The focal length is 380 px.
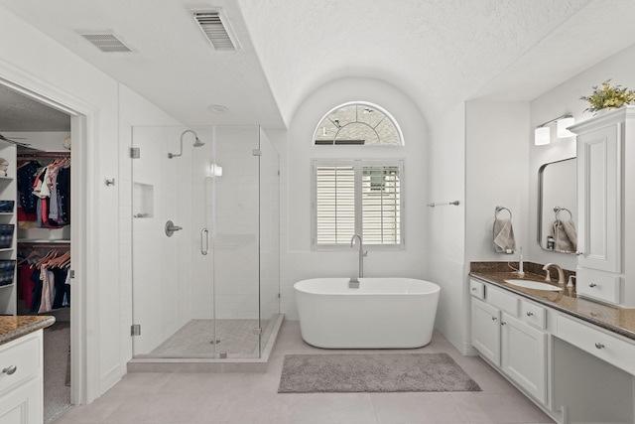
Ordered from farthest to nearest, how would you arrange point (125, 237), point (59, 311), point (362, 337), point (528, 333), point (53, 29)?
1. point (59, 311)
2. point (362, 337)
3. point (125, 237)
4. point (528, 333)
5. point (53, 29)

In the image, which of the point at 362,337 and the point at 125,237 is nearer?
the point at 125,237

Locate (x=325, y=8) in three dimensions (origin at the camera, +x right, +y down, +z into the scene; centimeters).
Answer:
(7, -163, 300)

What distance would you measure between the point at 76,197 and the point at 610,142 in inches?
138

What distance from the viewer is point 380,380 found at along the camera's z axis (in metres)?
3.04

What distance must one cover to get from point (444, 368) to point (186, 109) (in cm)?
343

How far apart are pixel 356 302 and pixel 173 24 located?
277 cm

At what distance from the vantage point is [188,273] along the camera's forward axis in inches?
133

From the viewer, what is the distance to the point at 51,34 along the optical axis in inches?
87.4

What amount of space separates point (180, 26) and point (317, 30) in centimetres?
150

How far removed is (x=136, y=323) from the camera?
10.7 ft

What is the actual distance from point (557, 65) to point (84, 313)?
12.8ft

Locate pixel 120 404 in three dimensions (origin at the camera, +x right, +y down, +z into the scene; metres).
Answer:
(-1.39, 1.36, 2.66)

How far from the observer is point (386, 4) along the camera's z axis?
3.08 meters

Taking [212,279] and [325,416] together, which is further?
[212,279]

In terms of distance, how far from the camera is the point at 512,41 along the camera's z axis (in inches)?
104

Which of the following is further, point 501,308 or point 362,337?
point 362,337

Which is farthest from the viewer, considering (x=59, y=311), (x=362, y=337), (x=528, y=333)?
(x=59, y=311)

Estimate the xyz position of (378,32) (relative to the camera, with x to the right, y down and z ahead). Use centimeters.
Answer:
(58, -172, 360)

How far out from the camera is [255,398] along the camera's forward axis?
2.75 metres

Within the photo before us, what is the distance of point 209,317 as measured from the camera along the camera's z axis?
3350 mm

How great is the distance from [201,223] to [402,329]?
2.18 metres

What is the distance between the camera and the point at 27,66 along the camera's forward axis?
2107 mm
